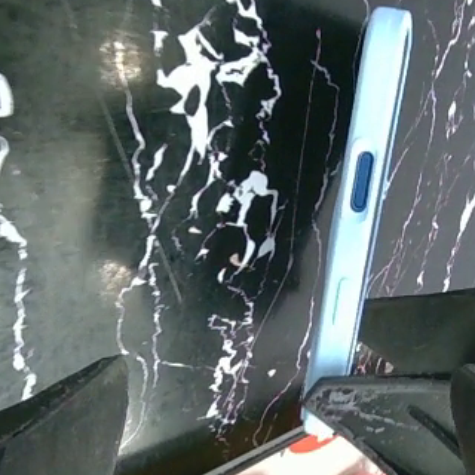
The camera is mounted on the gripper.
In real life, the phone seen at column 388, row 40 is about 12 centimetres long.
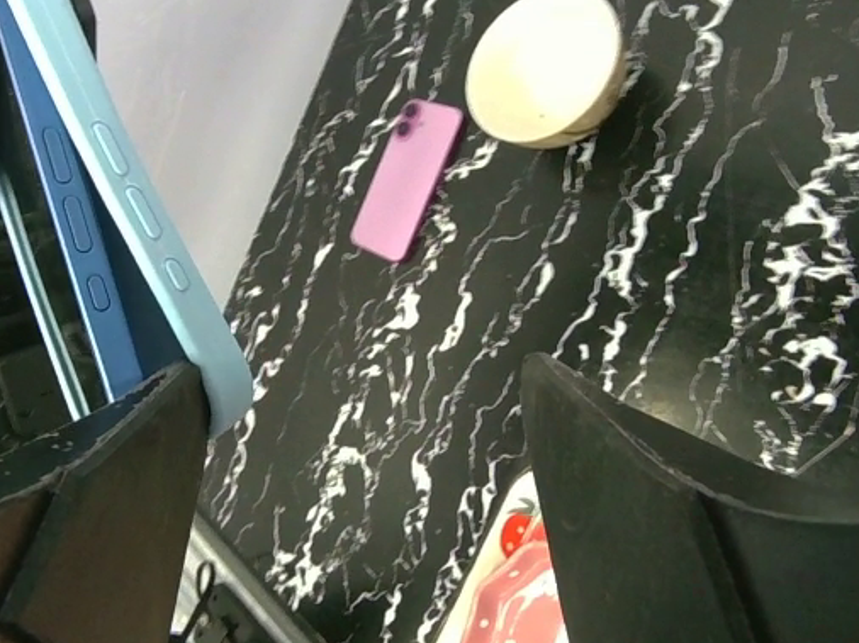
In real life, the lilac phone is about 15 centimetres long.
